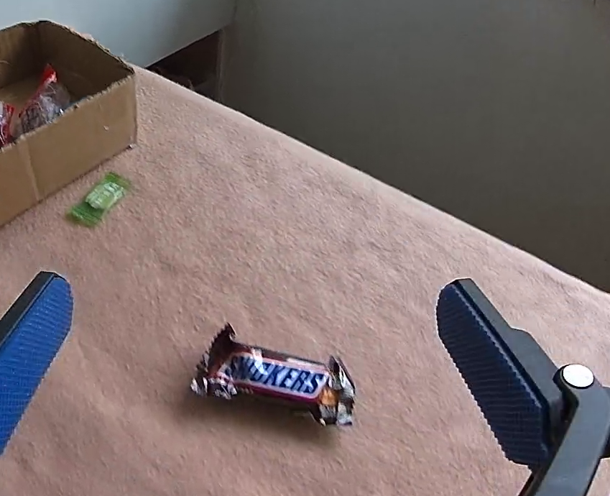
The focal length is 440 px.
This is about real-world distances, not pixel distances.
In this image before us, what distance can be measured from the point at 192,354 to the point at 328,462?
9.2 centimetres

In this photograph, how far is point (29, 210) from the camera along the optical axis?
0.26m

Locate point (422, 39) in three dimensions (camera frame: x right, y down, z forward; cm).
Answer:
(19.7, -32.4, 63.8)

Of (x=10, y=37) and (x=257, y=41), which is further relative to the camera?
(x=257, y=41)

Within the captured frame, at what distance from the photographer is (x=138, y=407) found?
204mm

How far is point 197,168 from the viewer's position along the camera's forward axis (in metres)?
0.32

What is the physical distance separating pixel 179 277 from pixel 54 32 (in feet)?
0.84

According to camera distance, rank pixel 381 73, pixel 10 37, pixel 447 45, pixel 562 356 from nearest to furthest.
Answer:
pixel 562 356 < pixel 10 37 < pixel 447 45 < pixel 381 73

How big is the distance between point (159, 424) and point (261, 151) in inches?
8.76

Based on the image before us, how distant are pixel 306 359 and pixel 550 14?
60.6 centimetres

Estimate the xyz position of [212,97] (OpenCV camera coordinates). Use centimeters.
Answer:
(-19.6, -31.8, 88.8)

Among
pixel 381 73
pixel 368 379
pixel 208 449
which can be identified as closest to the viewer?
pixel 208 449

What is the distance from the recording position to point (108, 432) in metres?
0.19

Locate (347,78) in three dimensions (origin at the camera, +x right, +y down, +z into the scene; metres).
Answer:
(0.080, -0.297, 0.746)

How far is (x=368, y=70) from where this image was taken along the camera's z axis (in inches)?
28.18

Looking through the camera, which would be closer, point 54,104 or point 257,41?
point 54,104

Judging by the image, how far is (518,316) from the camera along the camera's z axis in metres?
0.29

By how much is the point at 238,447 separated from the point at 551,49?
0.66 metres

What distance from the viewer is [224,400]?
0.22 metres

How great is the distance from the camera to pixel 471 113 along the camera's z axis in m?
0.68

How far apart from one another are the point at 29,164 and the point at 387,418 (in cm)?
25.9

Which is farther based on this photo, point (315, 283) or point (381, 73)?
point (381, 73)

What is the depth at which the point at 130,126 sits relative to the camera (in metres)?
0.30
